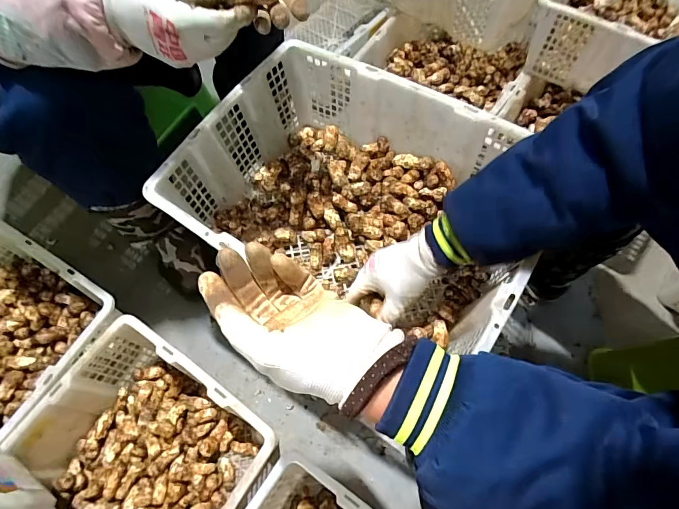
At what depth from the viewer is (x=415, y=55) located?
106.0 cm

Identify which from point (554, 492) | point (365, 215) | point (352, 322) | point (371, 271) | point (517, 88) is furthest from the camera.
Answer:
point (517, 88)

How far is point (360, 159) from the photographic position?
68.7 centimetres

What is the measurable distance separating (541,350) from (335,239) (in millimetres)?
499

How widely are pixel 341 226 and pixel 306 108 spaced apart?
0.257 metres

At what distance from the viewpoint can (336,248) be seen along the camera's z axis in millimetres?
662

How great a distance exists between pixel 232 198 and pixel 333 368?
0.489 metres

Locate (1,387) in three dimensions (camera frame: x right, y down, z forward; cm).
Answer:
(-63.6, 24.9, 74.2)

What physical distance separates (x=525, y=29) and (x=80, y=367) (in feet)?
4.422

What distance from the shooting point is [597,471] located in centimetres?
22.2

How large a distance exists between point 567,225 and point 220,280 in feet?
1.095

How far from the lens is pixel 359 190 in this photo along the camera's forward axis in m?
0.663

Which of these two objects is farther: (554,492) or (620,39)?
(620,39)

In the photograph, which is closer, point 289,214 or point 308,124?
point 289,214

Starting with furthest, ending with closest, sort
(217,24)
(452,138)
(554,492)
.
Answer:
(452,138)
(217,24)
(554,492)

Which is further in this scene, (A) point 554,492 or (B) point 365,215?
(B) point 365,215

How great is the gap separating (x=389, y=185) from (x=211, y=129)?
29.3 centimetres

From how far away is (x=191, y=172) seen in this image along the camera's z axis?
0.591 metres

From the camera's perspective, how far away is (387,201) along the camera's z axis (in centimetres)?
64.0

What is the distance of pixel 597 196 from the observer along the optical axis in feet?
1.197

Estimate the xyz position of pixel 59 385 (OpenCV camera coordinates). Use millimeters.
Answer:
(-468, 219, 660)

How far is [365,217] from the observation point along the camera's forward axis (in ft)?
2.184

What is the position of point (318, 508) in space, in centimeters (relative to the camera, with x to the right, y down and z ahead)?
(-3.6, 43.1, 66.8)
